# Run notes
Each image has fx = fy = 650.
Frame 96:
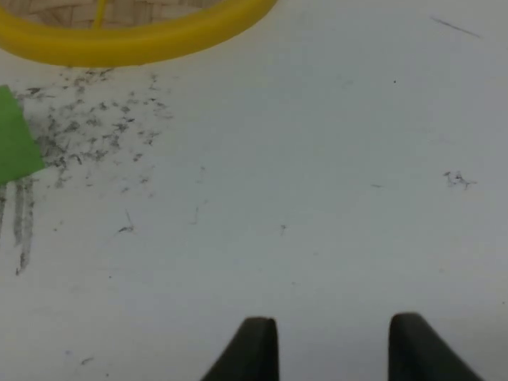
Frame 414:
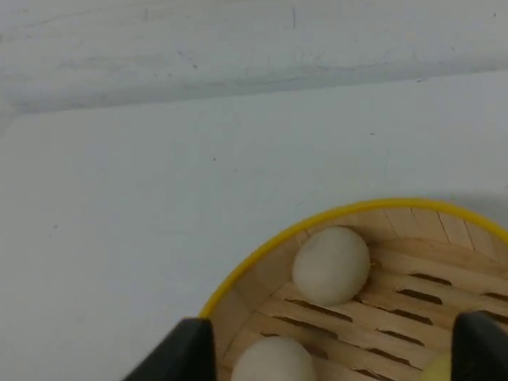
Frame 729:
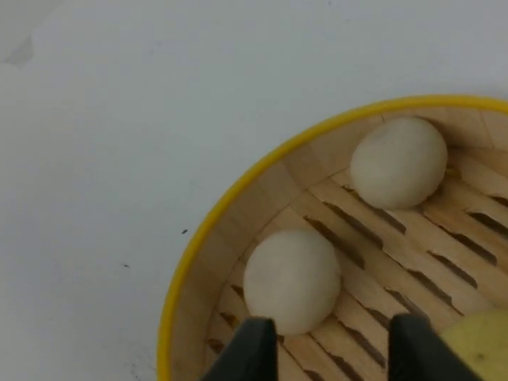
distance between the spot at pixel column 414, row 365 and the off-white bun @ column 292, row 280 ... 21.7cm
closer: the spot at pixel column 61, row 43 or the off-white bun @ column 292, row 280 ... the off-white bun @ column 292, row 280
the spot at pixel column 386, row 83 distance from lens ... 46.1cm
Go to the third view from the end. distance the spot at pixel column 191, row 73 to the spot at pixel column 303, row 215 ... 14.7cm
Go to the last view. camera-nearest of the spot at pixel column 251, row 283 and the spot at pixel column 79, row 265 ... the spot at pixel column 251, row 283
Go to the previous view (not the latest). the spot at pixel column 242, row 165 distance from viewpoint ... 62.0cm
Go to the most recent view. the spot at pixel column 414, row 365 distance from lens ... 9.3cm
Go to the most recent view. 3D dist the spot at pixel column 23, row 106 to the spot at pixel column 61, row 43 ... 10.1cm
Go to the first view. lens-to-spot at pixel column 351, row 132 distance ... 35.2cm
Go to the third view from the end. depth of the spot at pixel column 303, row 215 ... 30.7cm
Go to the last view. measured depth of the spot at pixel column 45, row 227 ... 53.6cm
